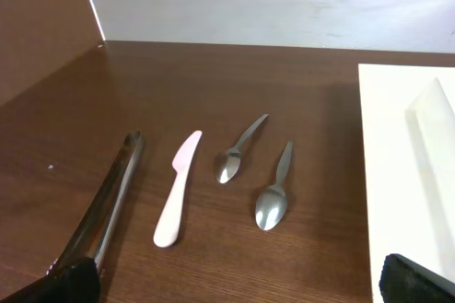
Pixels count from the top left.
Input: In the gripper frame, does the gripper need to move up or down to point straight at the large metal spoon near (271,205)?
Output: down
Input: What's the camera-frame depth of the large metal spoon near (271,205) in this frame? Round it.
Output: 11 in
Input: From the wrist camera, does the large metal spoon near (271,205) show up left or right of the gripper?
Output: right
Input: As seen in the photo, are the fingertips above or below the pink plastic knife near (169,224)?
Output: below
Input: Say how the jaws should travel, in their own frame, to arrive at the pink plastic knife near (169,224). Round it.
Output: left by 3 in, down by 4 in and forward by 6 in
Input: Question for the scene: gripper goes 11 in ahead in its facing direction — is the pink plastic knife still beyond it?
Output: no
